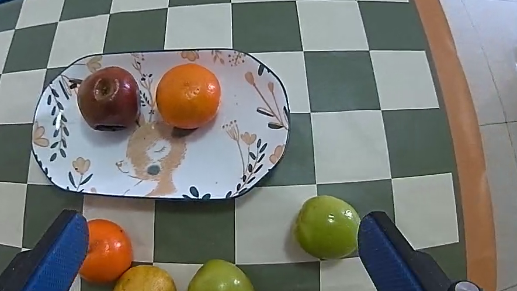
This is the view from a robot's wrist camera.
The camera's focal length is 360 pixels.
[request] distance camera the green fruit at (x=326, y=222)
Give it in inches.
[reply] Somewhere near 10.9 in.
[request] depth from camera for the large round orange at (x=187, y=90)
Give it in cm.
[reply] 32.9 cm, roughly.
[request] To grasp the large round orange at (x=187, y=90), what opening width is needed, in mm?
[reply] About 60 mm.
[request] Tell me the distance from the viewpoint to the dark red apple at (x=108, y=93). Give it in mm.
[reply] That's 330 mm.
